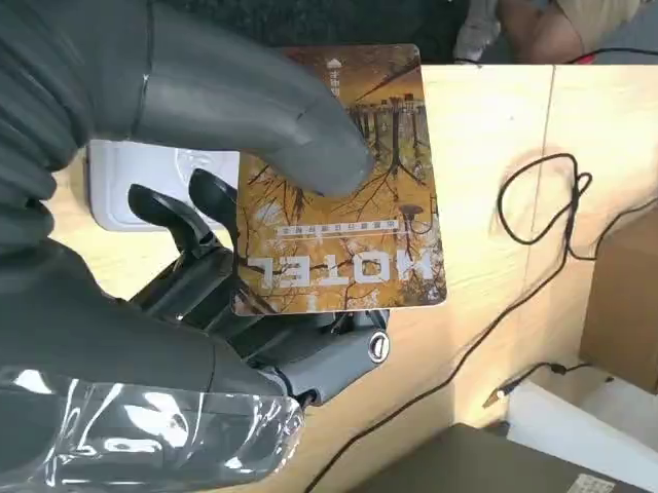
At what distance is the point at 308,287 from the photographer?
0.392ft

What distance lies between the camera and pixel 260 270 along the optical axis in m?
0.122

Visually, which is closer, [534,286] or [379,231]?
[379,231]

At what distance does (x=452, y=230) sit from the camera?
0.478 metres

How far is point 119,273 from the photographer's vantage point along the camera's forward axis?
272mm

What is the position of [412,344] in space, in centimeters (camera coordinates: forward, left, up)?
(48.6, -9.3, -10.8)

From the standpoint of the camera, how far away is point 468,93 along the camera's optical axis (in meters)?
0.435

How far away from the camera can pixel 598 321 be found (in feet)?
2.330

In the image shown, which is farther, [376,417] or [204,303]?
[376,417]

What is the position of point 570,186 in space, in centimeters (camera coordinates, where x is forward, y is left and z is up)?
(61.0, -34.3, 8.6)

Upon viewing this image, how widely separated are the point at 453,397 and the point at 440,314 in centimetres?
14.0

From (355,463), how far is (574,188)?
0.466 m

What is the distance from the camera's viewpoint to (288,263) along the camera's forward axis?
121 mm

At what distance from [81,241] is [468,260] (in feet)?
1.298

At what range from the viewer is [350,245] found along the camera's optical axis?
0.120 metres

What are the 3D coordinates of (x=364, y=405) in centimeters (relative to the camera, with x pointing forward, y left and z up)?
(46.1, -3.8, -16.6)

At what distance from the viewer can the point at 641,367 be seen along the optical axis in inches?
26.46

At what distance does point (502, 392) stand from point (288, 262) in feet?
2.022

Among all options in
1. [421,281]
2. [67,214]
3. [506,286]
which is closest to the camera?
[421,281]

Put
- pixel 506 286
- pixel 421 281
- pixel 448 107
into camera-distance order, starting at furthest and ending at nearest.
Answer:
pixel 506 286, pixel 448 107, pixel 421 281

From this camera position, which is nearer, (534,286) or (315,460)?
(315,460)

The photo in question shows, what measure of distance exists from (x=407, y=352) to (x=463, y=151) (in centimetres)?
22.4

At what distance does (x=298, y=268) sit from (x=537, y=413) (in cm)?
62.3
